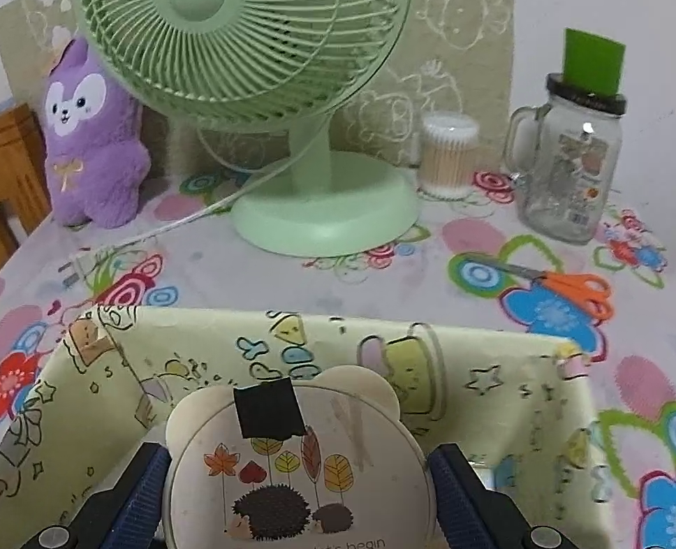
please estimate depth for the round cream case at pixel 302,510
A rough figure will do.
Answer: 10 cm
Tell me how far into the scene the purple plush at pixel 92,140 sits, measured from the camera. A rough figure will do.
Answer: 36 cm
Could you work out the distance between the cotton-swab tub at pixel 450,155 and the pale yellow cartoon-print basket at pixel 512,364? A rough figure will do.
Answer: 29 cm
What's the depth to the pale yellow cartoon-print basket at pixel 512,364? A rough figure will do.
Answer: 14 cm
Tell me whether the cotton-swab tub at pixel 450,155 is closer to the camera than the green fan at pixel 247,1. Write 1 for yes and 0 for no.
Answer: 0
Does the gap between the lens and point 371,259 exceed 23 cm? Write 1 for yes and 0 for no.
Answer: 1
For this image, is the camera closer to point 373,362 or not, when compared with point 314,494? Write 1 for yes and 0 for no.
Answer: 0
